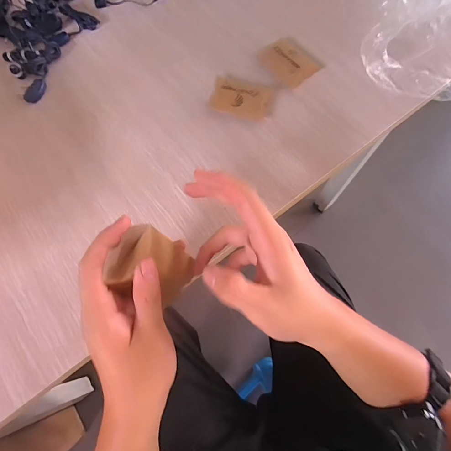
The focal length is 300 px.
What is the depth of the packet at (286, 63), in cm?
38.9
